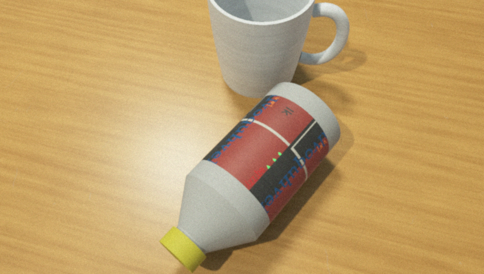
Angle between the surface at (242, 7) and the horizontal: 86 degrees
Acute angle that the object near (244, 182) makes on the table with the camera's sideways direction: 50 degrees
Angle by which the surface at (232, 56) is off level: 87 degrees
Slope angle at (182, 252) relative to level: 19 degrees
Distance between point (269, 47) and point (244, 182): 4.1in
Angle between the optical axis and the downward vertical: 29 degrees
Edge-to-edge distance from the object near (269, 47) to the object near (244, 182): 0.6in
